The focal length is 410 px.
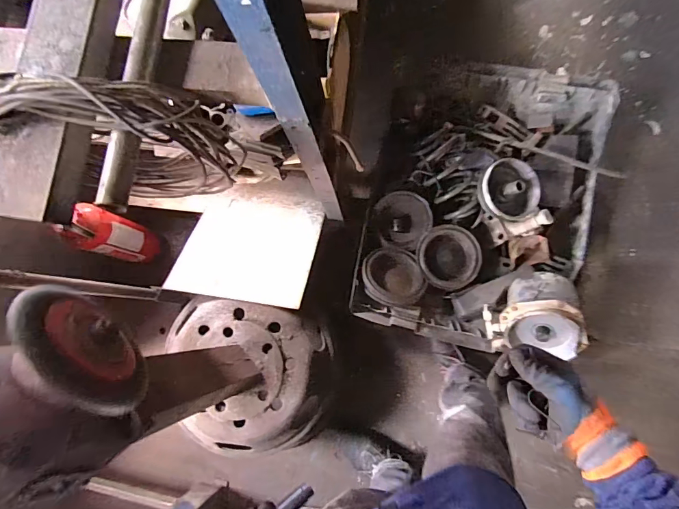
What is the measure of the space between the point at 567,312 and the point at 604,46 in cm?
104.5

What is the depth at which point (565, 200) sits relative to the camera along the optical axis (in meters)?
1.283

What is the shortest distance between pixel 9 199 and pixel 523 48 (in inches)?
63.25

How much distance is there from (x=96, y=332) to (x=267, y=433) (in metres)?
0.835

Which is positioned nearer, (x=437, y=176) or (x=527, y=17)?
(x=437, y=176)

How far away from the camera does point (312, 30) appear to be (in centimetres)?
101.2

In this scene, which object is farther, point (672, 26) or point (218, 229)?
point (672, 26)

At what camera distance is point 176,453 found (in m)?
1.417

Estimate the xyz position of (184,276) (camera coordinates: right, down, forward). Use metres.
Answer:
(-0.445, 0.064, 1.180)

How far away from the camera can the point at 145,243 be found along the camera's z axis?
55.08 inches

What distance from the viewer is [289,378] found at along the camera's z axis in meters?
1.101

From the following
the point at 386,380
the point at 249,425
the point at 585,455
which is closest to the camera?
the point at 585,455

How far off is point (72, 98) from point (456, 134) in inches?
41.41

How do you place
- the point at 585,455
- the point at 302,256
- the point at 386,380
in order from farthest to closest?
the point at 386,380
the point at 302,256
the point at 585,455

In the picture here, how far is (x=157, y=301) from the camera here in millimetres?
1266

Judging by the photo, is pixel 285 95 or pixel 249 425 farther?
pixel 249 425

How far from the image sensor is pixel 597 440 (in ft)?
1.380

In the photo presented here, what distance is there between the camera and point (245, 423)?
1.097 metres

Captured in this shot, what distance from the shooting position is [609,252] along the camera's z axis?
130.6 centimetres

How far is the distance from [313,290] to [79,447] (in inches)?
32.24

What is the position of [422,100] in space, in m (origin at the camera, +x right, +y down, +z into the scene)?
(0.270, -0.497, 1.320)

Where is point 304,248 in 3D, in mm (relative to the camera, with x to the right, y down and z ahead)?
(-107, -17, 1250)

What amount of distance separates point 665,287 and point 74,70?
5.340ft
